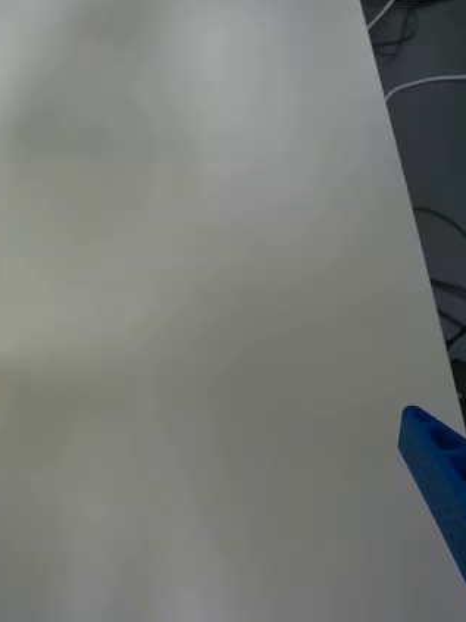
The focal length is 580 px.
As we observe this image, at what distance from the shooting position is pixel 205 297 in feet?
1.503

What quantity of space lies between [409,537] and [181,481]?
0.145m

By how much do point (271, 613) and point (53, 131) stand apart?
1.466ft

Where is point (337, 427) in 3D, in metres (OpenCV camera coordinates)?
(0.071, 0.079, 0.412)

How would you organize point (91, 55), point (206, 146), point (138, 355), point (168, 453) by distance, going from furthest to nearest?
1. point (91, 55)
2. point (206, 146)
3. point (138, 355)
4. point (168, 453)

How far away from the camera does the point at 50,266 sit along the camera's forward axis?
45.8 centimetres

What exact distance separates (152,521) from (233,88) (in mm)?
445

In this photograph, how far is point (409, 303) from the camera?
47.5 cm

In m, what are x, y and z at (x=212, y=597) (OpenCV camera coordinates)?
(-0.012, 0.164, 0.346)

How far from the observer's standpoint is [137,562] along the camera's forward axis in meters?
0.351

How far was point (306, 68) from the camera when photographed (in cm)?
64.1

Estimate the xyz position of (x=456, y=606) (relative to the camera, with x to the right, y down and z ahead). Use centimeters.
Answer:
(12.9, 17.1, 36.0)

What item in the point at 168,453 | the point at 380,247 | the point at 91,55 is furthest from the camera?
the point at 91,55

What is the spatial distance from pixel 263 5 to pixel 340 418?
0.551 m

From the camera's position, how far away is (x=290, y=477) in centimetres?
38.9

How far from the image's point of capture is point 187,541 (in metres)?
0.361

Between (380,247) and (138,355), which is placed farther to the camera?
(380,247)

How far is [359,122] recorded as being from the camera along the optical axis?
596 mm

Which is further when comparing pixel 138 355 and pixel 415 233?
pixel 415 233

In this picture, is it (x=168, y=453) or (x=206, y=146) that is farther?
(x=206, y=146)

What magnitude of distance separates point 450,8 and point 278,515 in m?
2.526

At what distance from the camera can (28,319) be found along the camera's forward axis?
430mm

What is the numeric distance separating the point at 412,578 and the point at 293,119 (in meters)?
0.424
